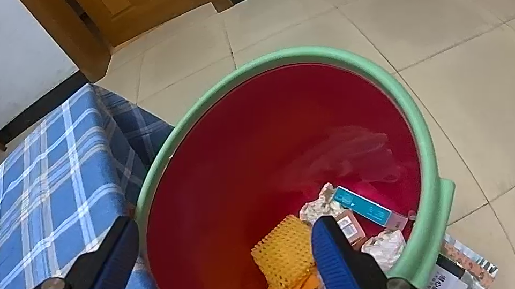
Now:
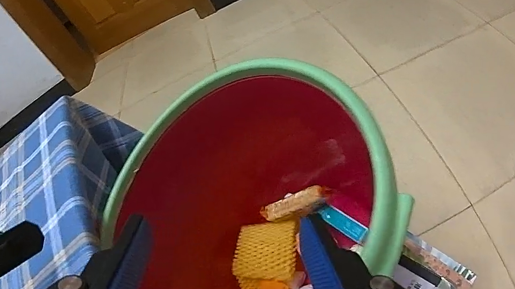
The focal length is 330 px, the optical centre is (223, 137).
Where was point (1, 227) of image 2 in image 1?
[24, 216]
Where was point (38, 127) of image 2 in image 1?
[61, 114]
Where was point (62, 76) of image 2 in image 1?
[77, 68]
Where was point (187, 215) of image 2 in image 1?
[217, 205]
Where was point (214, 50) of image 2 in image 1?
[231, 44]
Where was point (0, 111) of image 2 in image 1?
[14, 102]
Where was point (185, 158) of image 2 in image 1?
[218, 146]
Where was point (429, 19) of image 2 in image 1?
[447, 17]
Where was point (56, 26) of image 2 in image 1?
[71, 18]
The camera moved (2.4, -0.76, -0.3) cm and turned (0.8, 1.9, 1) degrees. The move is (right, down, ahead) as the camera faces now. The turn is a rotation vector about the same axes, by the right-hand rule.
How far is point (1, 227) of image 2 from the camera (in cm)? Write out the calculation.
Match in image 1: (24, 216)
Lens distortion: too large to triangulate
Estimated depth ≈ 30.2 cm
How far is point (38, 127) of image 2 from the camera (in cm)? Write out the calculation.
Match in image 1: (61, 114)
Lens distortion: too large to triangulate
Estimated depth ≈ 42.3 cm
